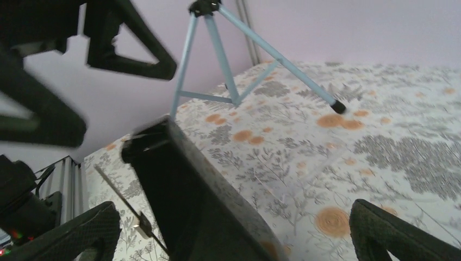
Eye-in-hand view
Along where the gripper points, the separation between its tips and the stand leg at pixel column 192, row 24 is 402 millimeters.
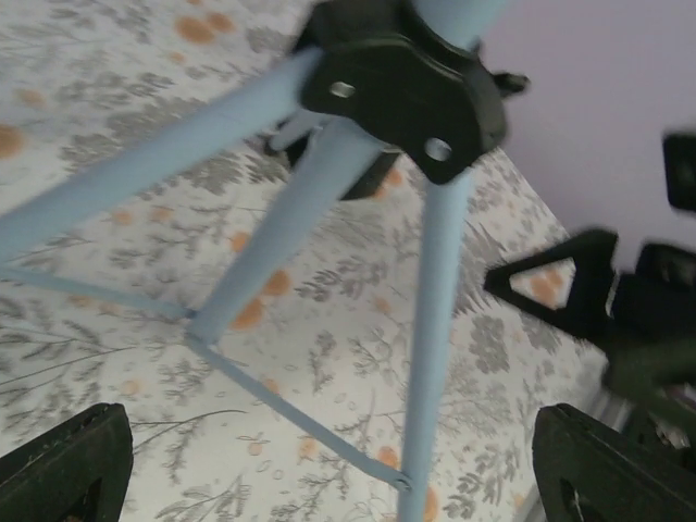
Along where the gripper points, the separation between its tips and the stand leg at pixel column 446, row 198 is 63 millimeters.
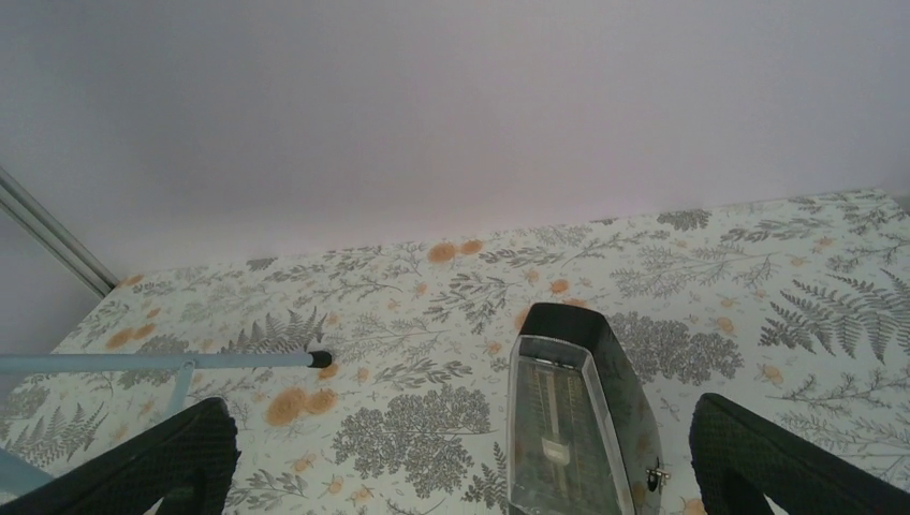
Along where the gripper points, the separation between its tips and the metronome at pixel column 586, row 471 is 103 millimeters.
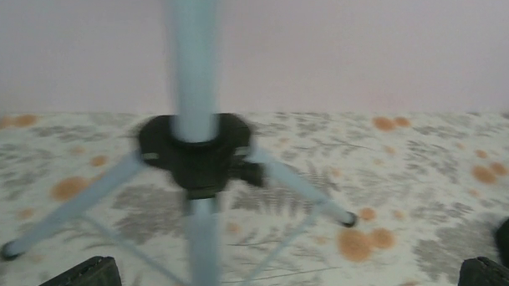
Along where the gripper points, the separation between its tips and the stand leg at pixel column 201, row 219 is 70 millimeters.
